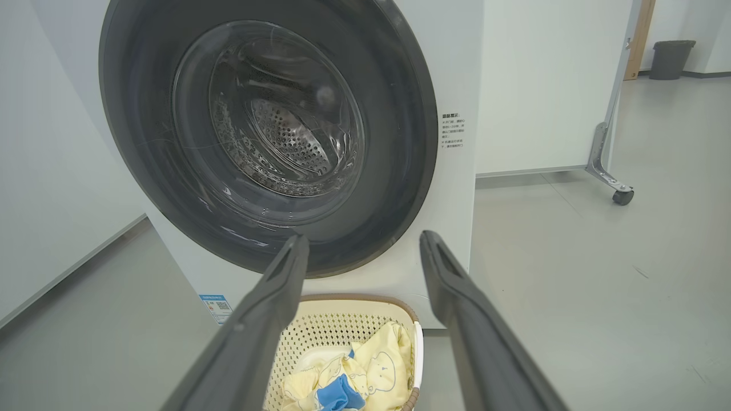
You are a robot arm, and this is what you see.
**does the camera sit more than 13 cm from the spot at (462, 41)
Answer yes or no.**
Yes

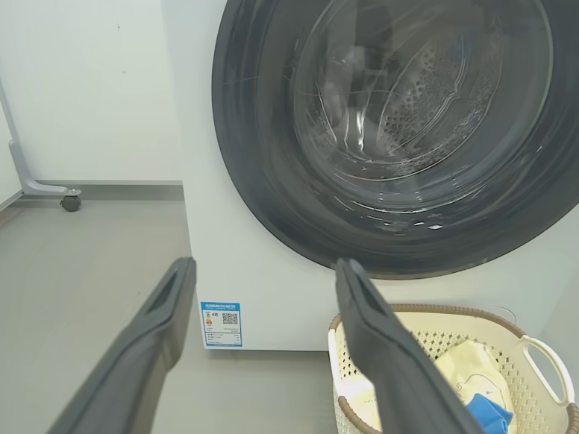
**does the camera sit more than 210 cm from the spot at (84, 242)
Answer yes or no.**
No

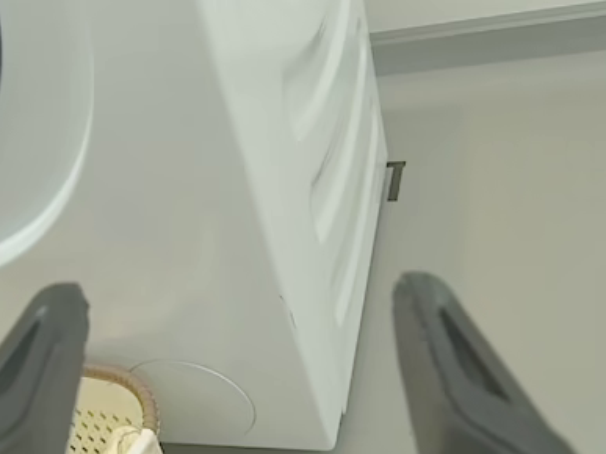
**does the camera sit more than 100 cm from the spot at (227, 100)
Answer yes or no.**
No

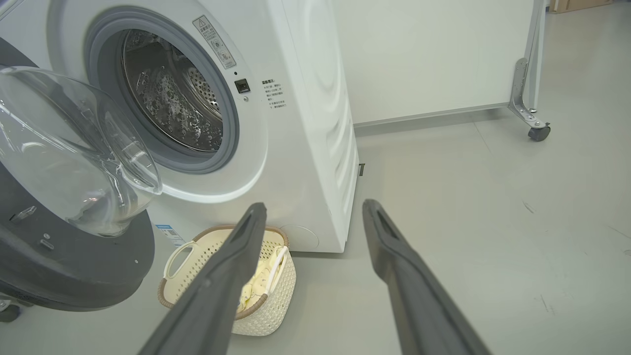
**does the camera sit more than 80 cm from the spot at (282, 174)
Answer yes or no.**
No

